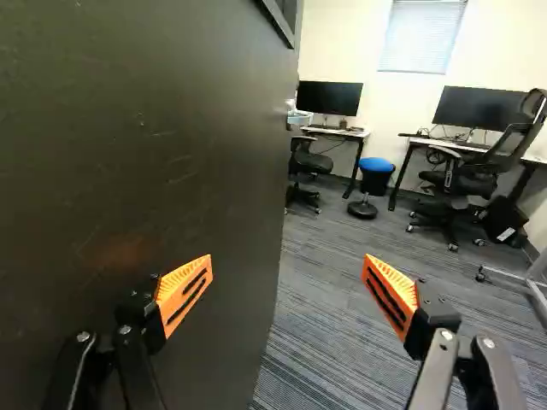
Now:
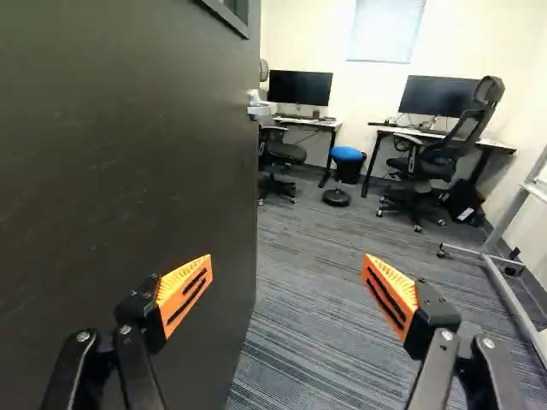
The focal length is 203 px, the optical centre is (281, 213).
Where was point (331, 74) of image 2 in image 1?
[361, 85]
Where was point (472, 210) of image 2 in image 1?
[513, 230]
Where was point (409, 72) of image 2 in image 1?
[446, 82]
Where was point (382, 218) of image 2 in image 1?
[412, 234]
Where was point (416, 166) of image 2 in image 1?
[454, 180]
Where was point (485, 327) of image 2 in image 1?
[530, 362]
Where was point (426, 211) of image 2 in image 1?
[462, 229]
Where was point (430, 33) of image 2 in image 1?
[468, 44]
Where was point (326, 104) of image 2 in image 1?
[354, 114]
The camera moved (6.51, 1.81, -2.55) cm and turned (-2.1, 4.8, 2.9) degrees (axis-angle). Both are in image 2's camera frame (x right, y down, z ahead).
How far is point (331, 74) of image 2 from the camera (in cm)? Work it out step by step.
Match in image 1: (361, 85)
Lens distortion: small
With the camera's turn undone = (361, 85) rotated by (2.1, -4.8, -2.9) degrees = (337, 75)
Shift in x = 337 - 331 = 6 px, too small to triangulate
Depth by eye: about 238.3 cm
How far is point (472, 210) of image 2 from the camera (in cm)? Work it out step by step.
Match in image 1: (513, 230)
Lens distortion: too large to triangulate
Depth by eye: about 202.1 cm
